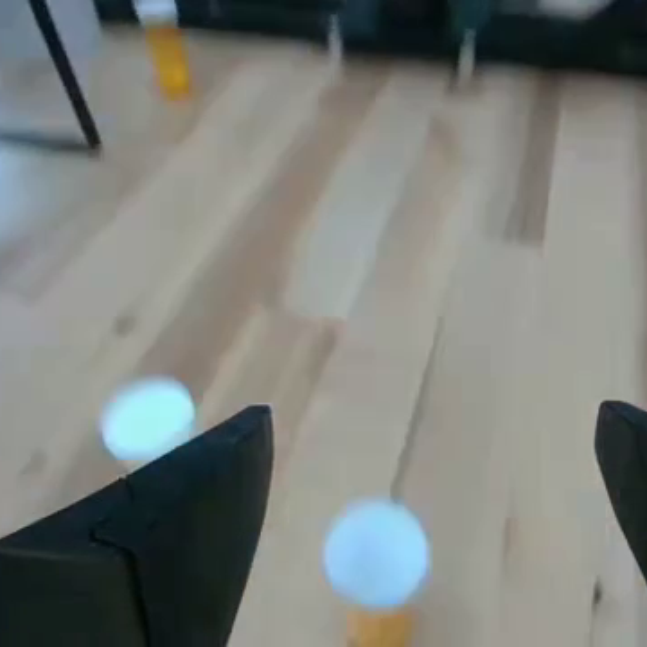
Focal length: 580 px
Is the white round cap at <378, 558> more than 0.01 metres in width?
yes
